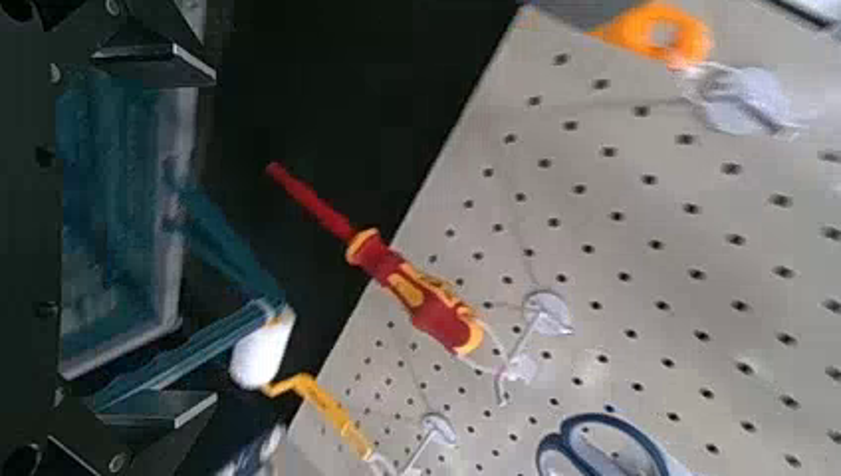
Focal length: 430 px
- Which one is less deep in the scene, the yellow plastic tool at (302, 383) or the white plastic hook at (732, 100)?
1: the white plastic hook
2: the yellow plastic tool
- 1
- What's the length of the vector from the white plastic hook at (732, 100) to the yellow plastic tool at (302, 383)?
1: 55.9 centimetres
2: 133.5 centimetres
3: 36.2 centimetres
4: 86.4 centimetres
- 3
